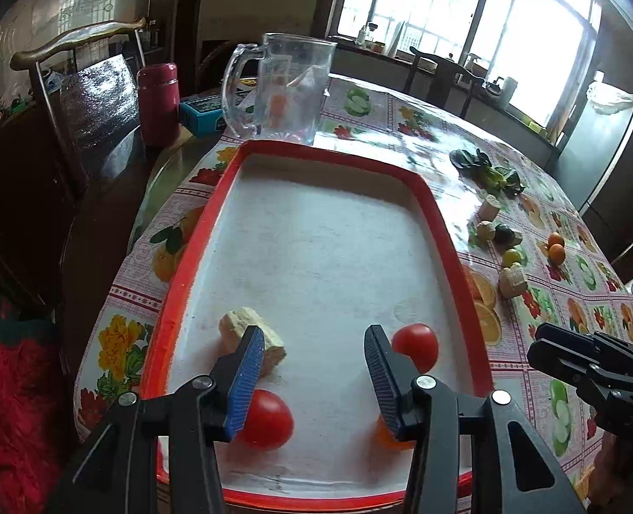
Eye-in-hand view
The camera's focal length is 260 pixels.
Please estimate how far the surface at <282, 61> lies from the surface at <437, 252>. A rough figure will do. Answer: 0.25 metres
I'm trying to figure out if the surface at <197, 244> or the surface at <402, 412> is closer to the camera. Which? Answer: The surface at <402, 412>
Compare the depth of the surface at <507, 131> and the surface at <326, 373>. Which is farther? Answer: The surface at <507, 131>
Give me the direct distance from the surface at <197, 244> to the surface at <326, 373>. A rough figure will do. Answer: 0.12 metres
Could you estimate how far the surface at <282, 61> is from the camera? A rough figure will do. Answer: 0.21 metres
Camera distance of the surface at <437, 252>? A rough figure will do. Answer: 0.23 metres
